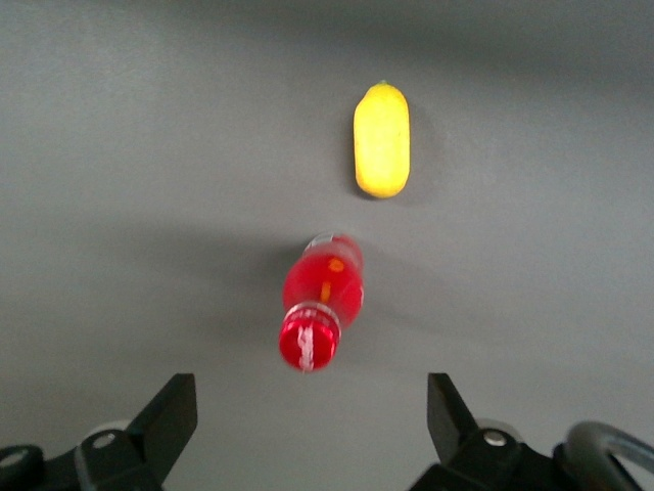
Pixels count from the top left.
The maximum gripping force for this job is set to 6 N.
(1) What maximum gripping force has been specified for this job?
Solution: The maximum gripping force specified for this job is 6 N.
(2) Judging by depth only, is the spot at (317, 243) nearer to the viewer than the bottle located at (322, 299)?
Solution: no
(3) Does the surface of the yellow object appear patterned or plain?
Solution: Plain, without a pattern
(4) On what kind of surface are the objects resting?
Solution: A plain grey surface
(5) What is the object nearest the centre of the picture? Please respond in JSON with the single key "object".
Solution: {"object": "red bottle"}
